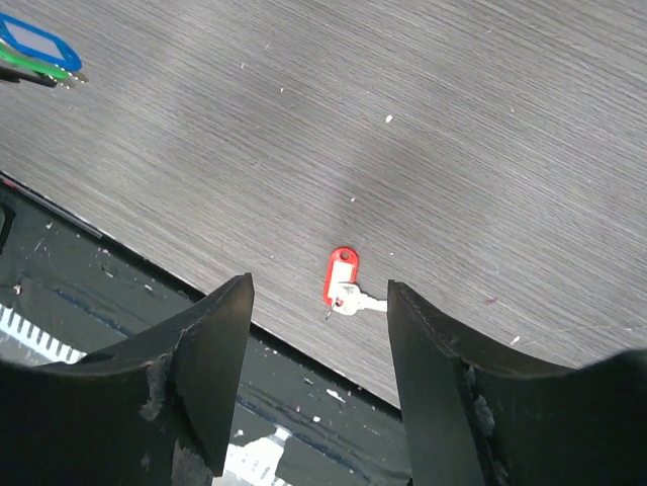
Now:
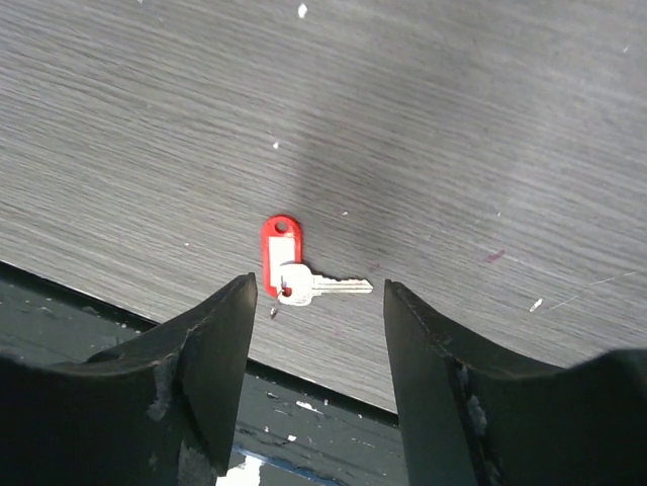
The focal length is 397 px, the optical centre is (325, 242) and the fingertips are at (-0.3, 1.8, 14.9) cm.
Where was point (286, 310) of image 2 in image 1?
[335, 316]
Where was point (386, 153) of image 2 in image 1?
[427, 218]
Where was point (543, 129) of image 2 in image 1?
[533, 220]
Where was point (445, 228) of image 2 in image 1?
[459, 275]
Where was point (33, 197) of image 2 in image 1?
[165, 204]
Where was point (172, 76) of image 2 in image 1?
[291, 141]
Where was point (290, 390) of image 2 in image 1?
[324, 379]
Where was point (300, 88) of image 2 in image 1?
[377, 166]
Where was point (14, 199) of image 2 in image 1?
[150, 203]
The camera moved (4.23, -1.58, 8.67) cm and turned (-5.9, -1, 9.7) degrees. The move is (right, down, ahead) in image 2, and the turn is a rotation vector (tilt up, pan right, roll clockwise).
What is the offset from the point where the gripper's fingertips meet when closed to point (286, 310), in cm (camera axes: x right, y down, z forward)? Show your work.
In image 1: (335, 316)
Lens distortion: small
Without the rotation = (335, 316) rotated by (5.9, 1, -9.7) degrees = (350, 271)
Shift in x = 350 - 286 = 64 px
Pixels from centre = 350 - 325 = 25 px
Depth = (focal length * move right - pixels from centre * move ahead) / shift = (397 * 4.23 - 25 * 8.67) / 64 = (1679.31 - 216.75) / 64 = 1462.56 / 64 = 22.9 cm
Right of the camera = (x - centre x) * depth / focal length = (286 - 325) * 22.9 / 397 = -2.2 cm
Down from the camera = (y - centre y) * depth / focal length = (310 - 242) * 22.9 / 397 = 3.9 cm
Offset = (right, down, depth) - fingertips = (-2.2, 3.9, 22.9) - (-0.3, 1.8, 14.9) = (-1.9, 2.1, 8.0) cm
Would closing now pinch that exact spot? no
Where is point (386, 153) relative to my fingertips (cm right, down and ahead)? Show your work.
In image 1: (427, 218)
Lens distortion: small
Without the rotation = (427, 218) rotated by (5.9, 1, -9.7) degrees = (427, 159)
Shift in x = 427 - 386 = 41 px
Pixels from centre = 427 - 325 = 102 px
Depth = (focal length * move right - pixels from centre * move ahead) / shift = (397 * 4.23 - 102 * 8.67) / 41 = (1679.31 - 884.34) / 41 = 794.97 / 41 = 19.4 cm
Right of the camera = (x - centre x) * depth / focal length = (386 - 325) * 19.4 / 397 = 3.0 cm
Down from the camera = (y - centre y) * depth / focal length = (153 - 242) * 19.4 / 397 = -4.3 cm
Offset = (right, down, depth) - fingertips = (3.0, -4.3, 19.4) - (-0.3, 1.8, 14.9) = (3.3, -6.1, 4.5) cm
Would closing now pinch that exact spot? no
